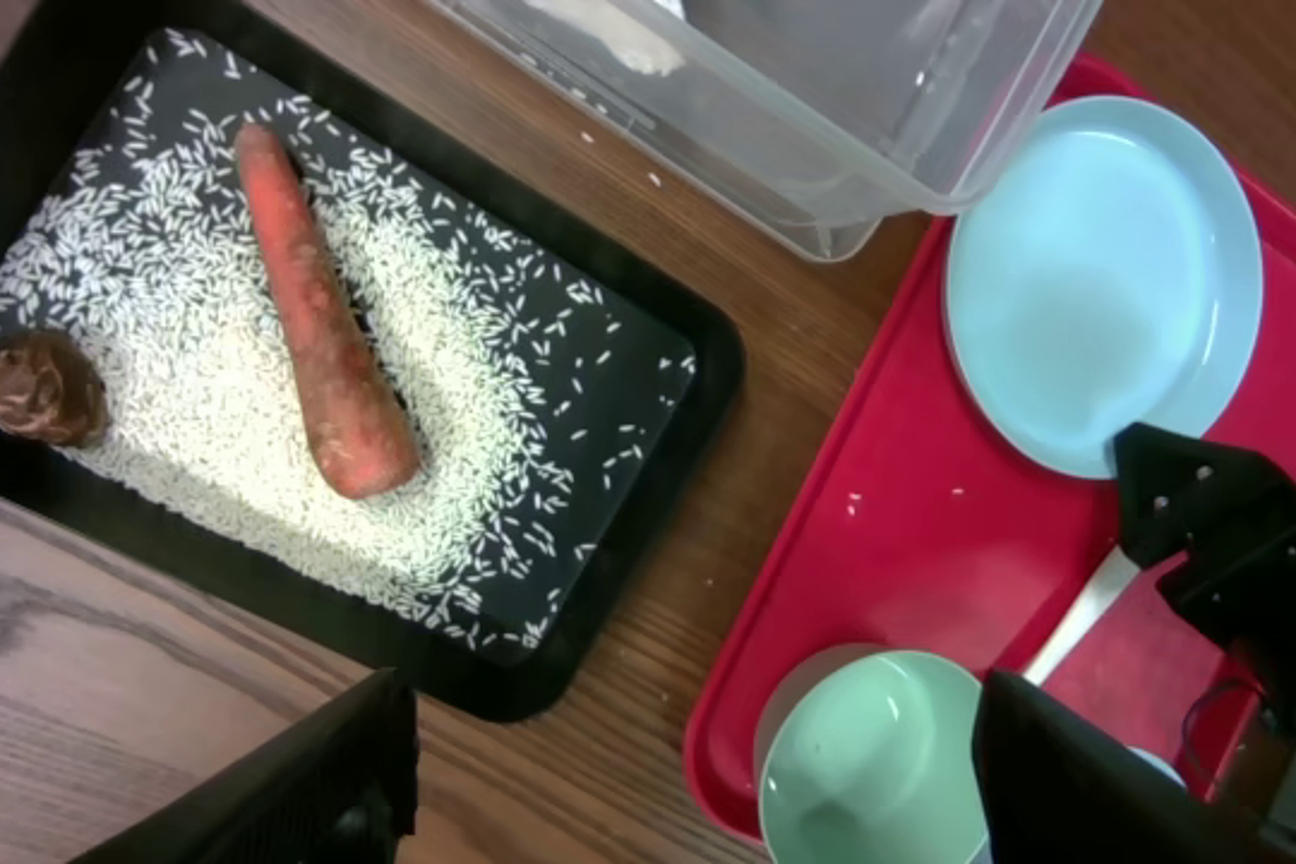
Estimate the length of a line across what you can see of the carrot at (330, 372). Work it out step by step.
Physical size ~ 12.9 cm
Edge pixels: (240, 175), (384, 490)
Size in the image = sqrt((384 - 240)**2 + (490 - 175)**2) = 346 px
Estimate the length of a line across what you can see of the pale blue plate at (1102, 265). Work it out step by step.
Physical size ~ 18.1 cm
Edge pixels: (1001, 432), (1216, 153)
Size in the image = sqrt((1216 - 1001)**2 + (432 - 153)**2) = 352 px
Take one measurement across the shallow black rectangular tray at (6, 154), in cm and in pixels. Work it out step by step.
Physical size ~ 19.4 cm
Edge pixels: (169, 571), (423, 120)
Size in the image = sqrt((423 - 169)**2 + (571 - 120)**2) = 518 px
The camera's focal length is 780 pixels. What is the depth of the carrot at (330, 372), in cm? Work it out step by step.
Distance = focal length * physical size / size in the image = 780 * 12.9 / 346 = 29.1 cm
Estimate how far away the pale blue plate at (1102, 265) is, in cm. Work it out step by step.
Distance = focal length * physical size / size in the image = 780 * 18.1 / 352 = 40.1 cm
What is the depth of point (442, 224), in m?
0.320
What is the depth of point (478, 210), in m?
0.323
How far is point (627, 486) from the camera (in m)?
0.347
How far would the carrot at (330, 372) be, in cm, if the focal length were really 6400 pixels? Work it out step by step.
Distance = focal length * physical size / size in the image = 6400 * 12.9 / 346 = 238.6 cm
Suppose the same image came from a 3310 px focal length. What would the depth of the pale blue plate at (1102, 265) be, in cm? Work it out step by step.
Distance = focal length * physical size / size in the image = 3310 * 18.1 / 352 = 170.2 cm
